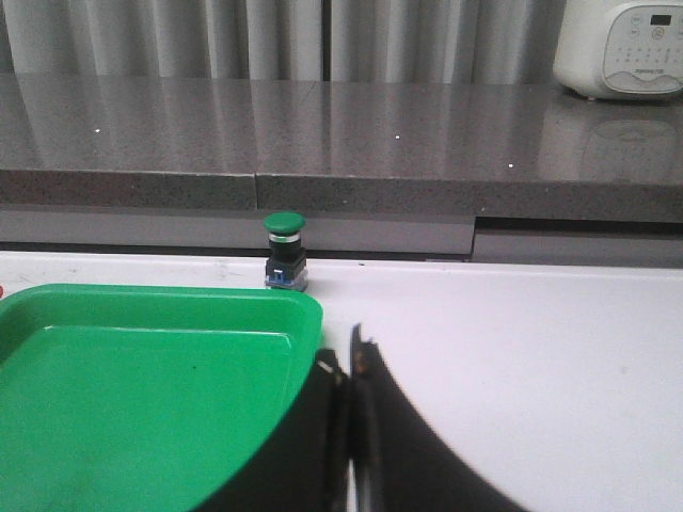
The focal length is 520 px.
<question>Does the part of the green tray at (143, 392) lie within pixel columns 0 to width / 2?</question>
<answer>yes</answer>
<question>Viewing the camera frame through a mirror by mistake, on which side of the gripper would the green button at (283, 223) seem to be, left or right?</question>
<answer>right</answer>
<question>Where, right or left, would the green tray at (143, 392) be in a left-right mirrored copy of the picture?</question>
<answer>right</answer>
